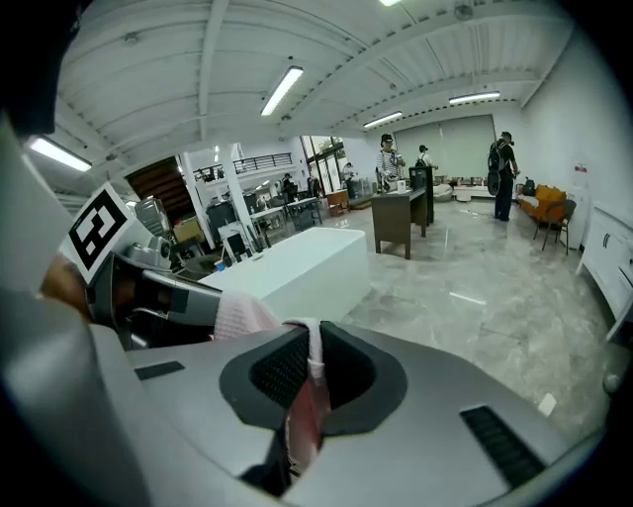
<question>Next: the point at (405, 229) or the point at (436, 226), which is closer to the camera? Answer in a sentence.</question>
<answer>Between the point at (405, 229) and the point at (436, 226), the lens is nearest to the point at (405, 229).</answer>
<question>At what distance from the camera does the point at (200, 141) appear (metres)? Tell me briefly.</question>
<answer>The depth of the point at (200, 141) is 2.35 m.</answer>
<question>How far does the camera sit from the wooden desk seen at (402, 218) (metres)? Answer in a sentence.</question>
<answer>The range from the camera to the wooden desk seen at (402, 218) is 1.49 m.</answer>
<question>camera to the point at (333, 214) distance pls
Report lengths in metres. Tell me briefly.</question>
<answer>The camera depth at the point at (333, 214) is 4.83 m.</answer>
